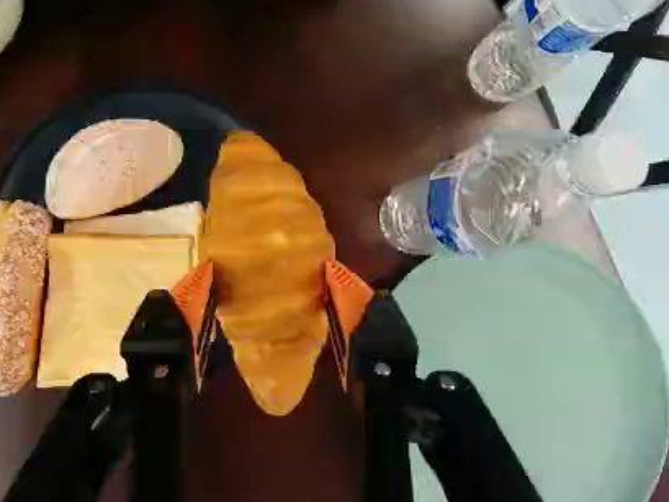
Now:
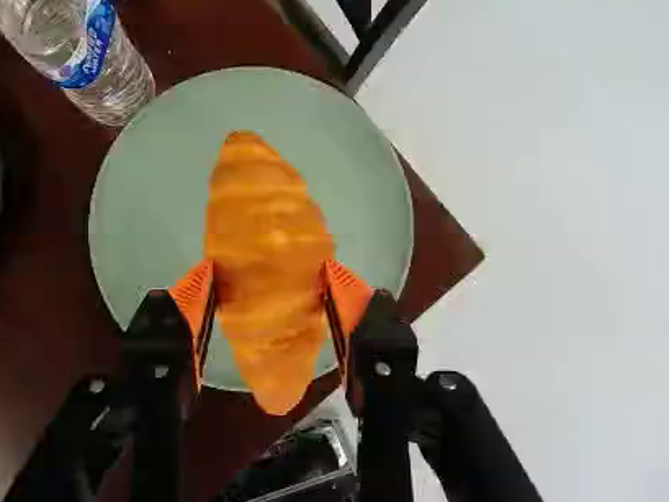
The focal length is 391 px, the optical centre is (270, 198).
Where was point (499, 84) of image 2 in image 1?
[615, 233]
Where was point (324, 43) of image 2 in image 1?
hidden
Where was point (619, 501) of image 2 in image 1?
out of view
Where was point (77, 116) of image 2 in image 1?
[366, 228]
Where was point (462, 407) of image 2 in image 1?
on the gripper
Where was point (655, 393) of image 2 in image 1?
out of view
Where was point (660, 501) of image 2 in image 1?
out of view
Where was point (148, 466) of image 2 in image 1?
on the gripper
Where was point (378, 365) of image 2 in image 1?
on the gripper
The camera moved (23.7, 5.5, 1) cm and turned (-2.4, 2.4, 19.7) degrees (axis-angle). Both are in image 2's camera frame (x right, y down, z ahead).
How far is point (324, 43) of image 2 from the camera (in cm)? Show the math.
Same point in image 1: hidden, so can't triangulate
Depth by eye ≈ 78.7 cm
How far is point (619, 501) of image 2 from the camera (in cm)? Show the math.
Same point in image 1: out of view, so can't triangulate
Depth by eye ≈ 98.1 cm
